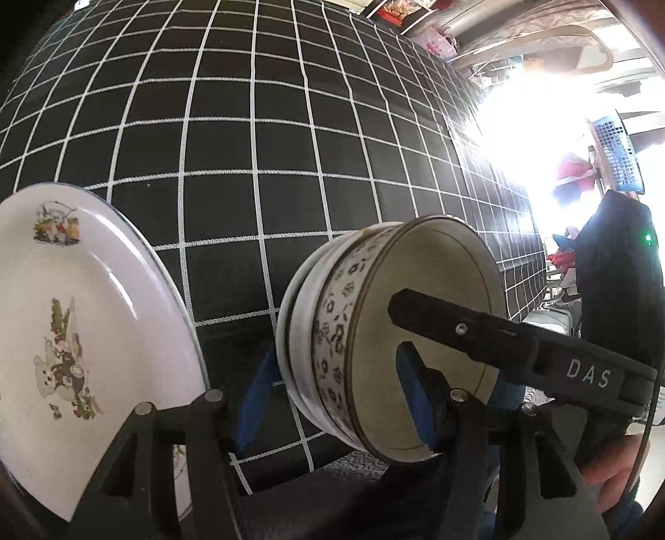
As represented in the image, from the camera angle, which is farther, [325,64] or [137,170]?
[325,64]

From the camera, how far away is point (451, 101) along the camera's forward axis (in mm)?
302

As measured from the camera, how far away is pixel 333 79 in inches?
6.96

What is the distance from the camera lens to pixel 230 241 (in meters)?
0.125

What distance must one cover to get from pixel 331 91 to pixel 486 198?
253 millimetres

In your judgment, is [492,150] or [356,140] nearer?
[356,140]

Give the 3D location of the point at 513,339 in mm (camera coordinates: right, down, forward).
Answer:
(70, 24, 80)

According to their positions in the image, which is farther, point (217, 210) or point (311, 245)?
point (311, 245)

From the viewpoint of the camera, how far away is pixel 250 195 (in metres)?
0.133

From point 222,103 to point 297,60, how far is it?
92 mm

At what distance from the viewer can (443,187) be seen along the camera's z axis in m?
0.236

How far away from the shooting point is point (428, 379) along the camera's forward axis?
0.079 metres

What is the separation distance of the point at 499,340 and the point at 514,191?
477 mm

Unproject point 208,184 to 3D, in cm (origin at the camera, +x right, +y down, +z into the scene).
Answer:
(-6.9, -5.1, 12.0)

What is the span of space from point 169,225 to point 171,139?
55 mm

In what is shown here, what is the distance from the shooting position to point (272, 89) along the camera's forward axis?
145 mm

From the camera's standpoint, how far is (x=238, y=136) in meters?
0.131

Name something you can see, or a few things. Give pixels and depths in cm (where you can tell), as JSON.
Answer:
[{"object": "bear-print plate", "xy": [83, 324]}, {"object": "patterned bowl", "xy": [374, 346]}, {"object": "checked tablecloth", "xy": [291, 146], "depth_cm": 14.9}]
